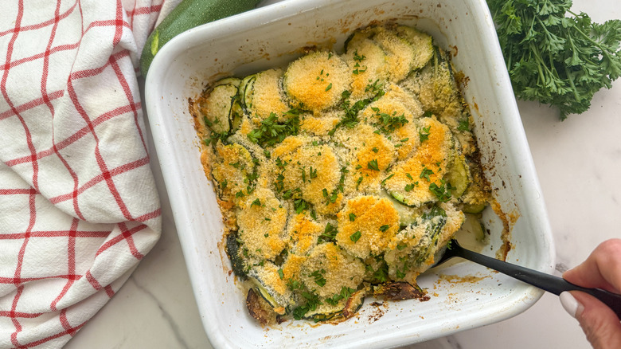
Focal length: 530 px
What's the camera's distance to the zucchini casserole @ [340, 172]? around 33.3 centimeters
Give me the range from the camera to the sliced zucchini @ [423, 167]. around 32.9 centimeters
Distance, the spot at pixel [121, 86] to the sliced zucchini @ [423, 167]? around 21.2 centimeters
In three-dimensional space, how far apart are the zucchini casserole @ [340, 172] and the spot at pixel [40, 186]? around 21.6 centimeters
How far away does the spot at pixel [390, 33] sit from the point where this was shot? around 34.3 centimeters
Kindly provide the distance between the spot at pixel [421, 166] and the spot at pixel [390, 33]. around 8.9 centimeters
